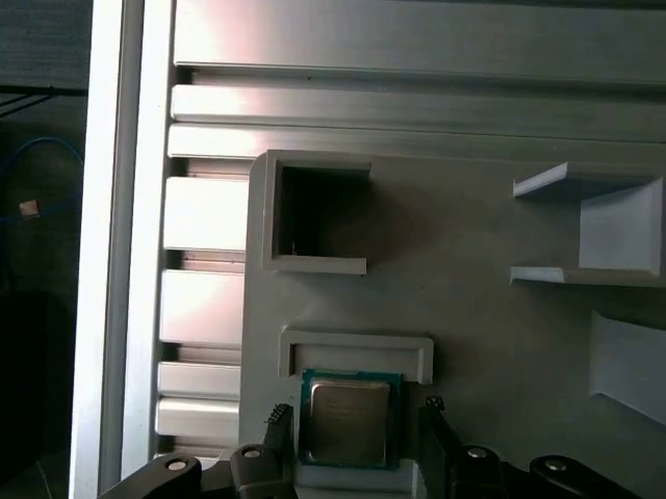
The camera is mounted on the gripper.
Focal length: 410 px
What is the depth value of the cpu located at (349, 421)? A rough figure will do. The cpu located at (349, 421) sits about 6 inches away.
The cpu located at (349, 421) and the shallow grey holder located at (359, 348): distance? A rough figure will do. Looks like 1 inch.
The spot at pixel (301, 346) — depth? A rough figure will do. Close to 6 inches.
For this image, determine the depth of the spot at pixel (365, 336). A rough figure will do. About 6 inches from the camera.
